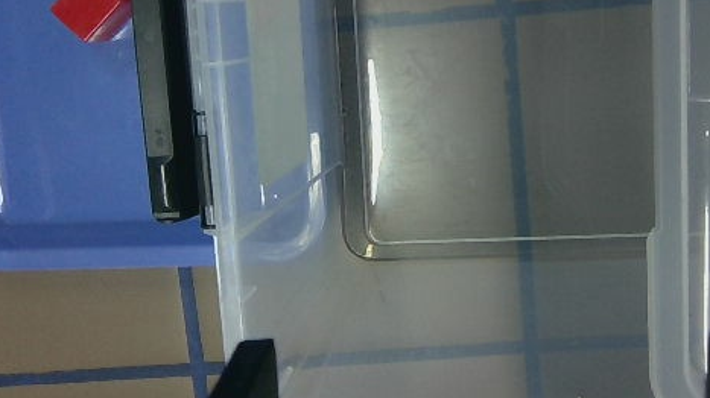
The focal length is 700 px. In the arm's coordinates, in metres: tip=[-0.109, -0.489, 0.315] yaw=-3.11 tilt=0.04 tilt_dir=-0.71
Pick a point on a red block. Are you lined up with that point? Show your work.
Red block: pixel (91, 5)
Going straight down, the gripper lands at: (469, 144)
Error right in the picture: about -0.234 m
Error up in the picture: about 0.097 m
Picture right, in the arm's axes = (cos(yaw), sin(yaw)) = (cos(-3.11), sin(-3.11)) = (-1.000, -0.032)
Picture up, in the arm's axes = (-sin(yaw), cos(yaw)) = (0.032, -1.000)
Move = error right * picture right + error up * picture up = -0.234 * (-1.000, -0.032) + 0.097 * (0.032, -1.000) = (0.237, -0.090) m
New position = tip + move = (-0.109, -0.489) + (0.237, -0.090) = (0.128, -0.579) m
Distance to move = sqrt(0.237^2 + (-0.090)^2) = 0.254 m
Lined up (within 0.02 m)? 0.254 >= 0.02, so no
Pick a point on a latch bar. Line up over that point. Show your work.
Latch bar: pixel (157, 37)
Going straight down, the gripper lands at: (469, 144)
Error right in the picture: about -0.142 m
Error up in the picture: about 0.075 m
Picture right, in the arm's axes = (cos(yaw), sin(yaw)) = (cos(-3.11), sin(-3.11)) = (-1.000, -0.032)
Picture up, in the arm's axes = (-sin(yaw), cos(yaw)) = (0.032, -1.000)
Move = error right * picture right + error up * picture up = -0.142 * (-1.000, -0.032) + 0.075 * (0.032, -1.000) = (0.144, -0.070) m
New position = tip + move = (-0.109, -0.489) + (0.144, -0.070) = (0.035, -0.559) m
Distance to move = sqrt(0.144^2 + (-0.070)^2) = 0.160 m
Lined up to begin with (within 0.02 m)? 0.160 >= 0.02, so no
